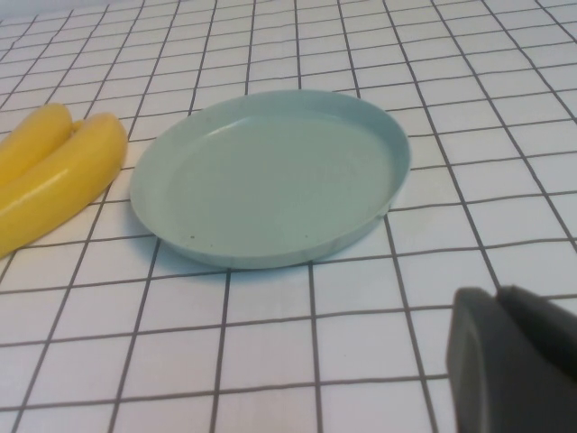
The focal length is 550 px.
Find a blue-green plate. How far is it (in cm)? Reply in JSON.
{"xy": [271, 176], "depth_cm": 39.9}
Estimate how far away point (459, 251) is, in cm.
32.6
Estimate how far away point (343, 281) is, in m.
0.319
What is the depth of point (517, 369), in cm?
8.2
